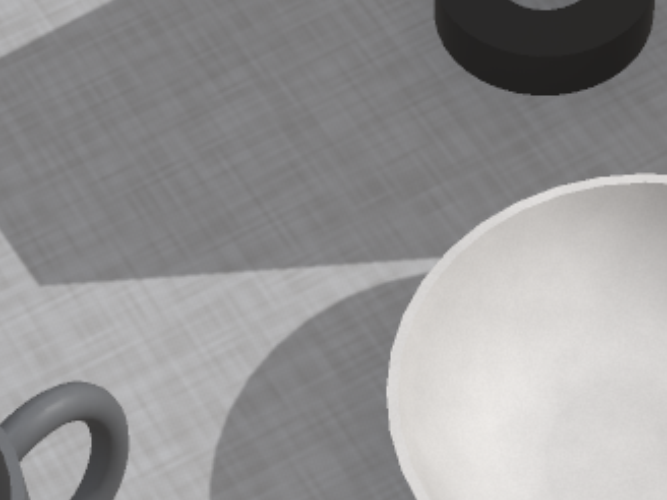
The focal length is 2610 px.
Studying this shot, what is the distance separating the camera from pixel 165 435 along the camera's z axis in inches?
28.89

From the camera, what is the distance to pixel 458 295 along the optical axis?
720 mm

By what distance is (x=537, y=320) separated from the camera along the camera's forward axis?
73.5cm

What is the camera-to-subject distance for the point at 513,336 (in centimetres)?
73.1

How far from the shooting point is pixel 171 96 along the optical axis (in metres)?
0.80

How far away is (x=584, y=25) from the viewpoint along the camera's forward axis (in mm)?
788

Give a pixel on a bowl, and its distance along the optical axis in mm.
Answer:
(659,405), 727 mm

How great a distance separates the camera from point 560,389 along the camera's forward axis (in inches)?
28.81
